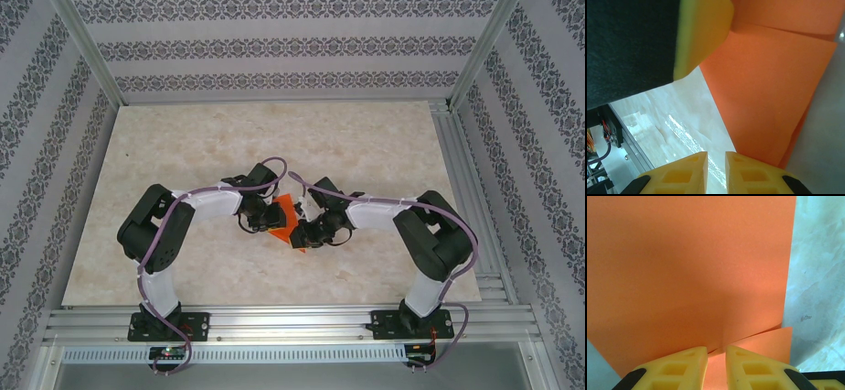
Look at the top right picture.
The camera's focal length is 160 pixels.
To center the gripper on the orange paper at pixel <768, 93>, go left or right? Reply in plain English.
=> Aligning the TCP with the orange paper at pixel <768, 93> requires a shift to the right.
